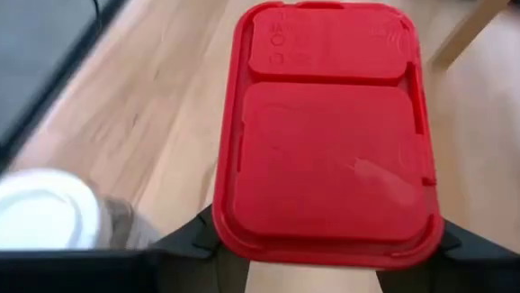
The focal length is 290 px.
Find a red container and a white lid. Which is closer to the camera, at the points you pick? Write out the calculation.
Red container: pixel (325, 191), depth ≈ 5.5 cm
White lid: pixel (51, 216), depth ≈ 9.6 cm
Depths: 5.5 < 9.6
Closer: red container
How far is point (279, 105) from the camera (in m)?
0.060
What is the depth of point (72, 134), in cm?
22.3
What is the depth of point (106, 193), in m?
0.207
